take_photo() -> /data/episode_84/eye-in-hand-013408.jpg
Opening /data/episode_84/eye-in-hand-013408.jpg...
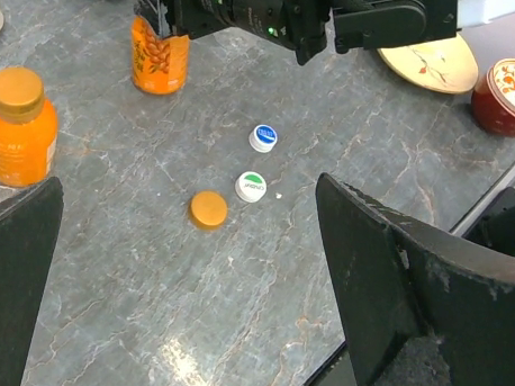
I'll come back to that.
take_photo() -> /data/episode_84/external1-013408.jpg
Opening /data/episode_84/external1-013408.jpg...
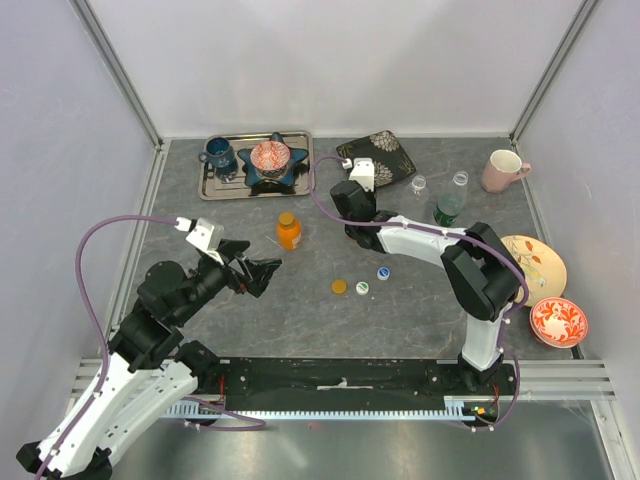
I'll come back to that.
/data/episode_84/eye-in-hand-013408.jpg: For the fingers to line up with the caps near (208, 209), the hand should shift 1.6 centimeters right.
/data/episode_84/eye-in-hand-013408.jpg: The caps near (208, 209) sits 44.7 centimeters from the camera.
